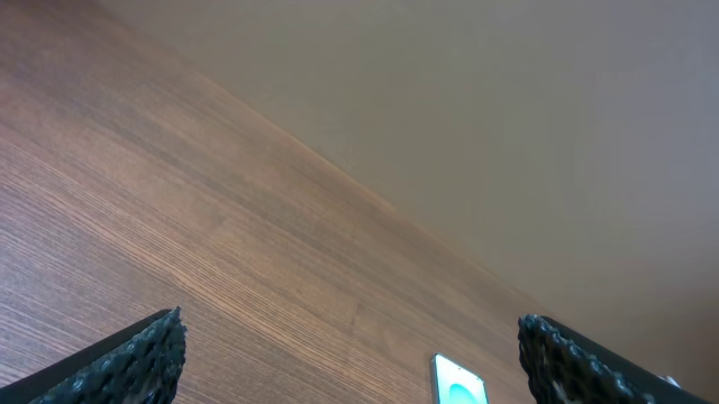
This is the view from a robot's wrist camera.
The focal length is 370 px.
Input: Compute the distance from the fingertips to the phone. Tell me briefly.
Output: Close to 13.1 in.
